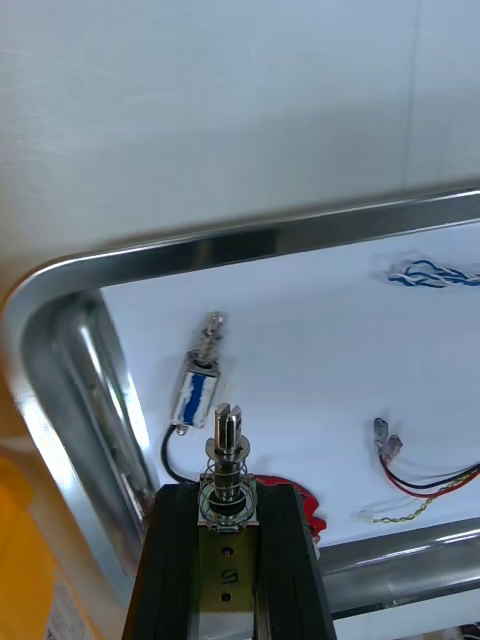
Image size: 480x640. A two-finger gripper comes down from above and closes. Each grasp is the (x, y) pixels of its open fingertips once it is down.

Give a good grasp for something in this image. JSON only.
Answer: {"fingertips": [[156, 364], [238, 381]]}

